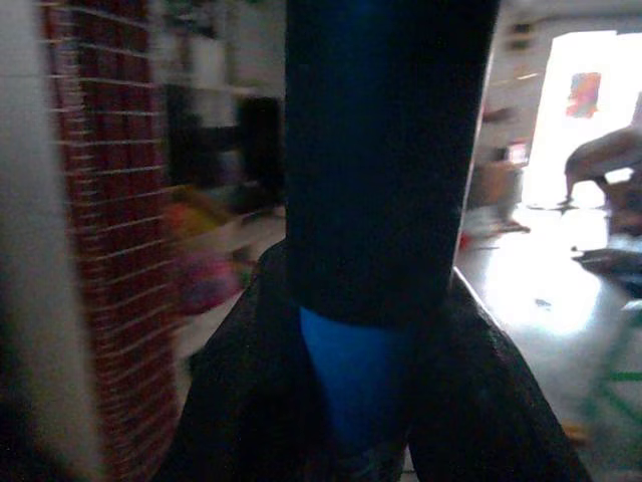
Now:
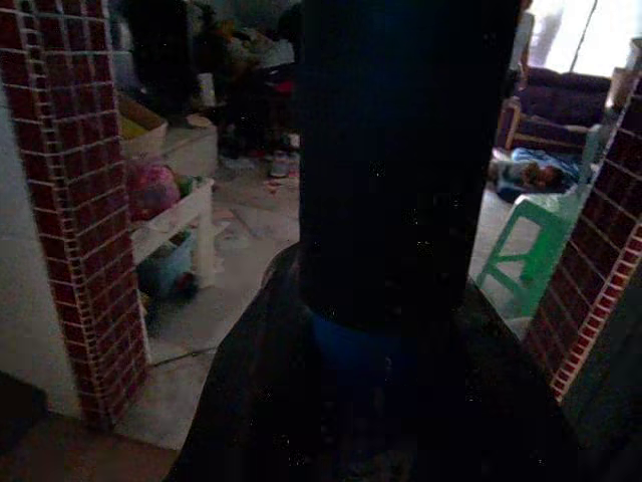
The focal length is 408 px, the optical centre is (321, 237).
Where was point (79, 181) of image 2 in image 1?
[118, 280]
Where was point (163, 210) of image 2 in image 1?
[216, 304]
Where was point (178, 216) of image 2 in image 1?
hidden
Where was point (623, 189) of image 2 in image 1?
out of view
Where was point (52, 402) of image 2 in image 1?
out of view
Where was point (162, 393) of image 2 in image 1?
out of view
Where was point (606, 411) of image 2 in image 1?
out of view
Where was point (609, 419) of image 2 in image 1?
out of view
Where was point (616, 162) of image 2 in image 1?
out of view
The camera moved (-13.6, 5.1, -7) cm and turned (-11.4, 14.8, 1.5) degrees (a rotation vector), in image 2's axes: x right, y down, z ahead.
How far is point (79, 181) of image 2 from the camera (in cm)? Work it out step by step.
Same point in image 1: (118, 280)
Lens distortion: small
With the camera's turn undone = (118, 280) rotated by (11.4, -14.8, -1.5) degrees = (-36, 206)
Disparity in x = -36 - 79 = -115 px
Pixels from centre = -36 - 321 = -357 px
Depth = (focal length * move right - pixels from centre * move ahead) / disparity = (408 * (-13.6) - (-357) * (-7)) / (-115) = (-5548.8 - 2499) / (-115) = -8047.8 / (-115) = 70.0 cm
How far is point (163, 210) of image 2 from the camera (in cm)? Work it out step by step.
Same point in image 1: (216, 304)
Lens distortion: small
With the camera's turn undone = (216, 304) rotated by (11.4, -14.8, -1.5) degrees = (96, 229)
Disparity in x = 96 - 163 = -67 px
Pixels from centre = 96 - 321 = -225 px
Depth = (focal length * move right - pixels from centre * move ahead) / disparity = (408 * (-13.6) - (-225) * (-7)) / (-67) = (-5548.8 - 1575) / (-67) = -7123.8 / (-67) = 106.3 cm
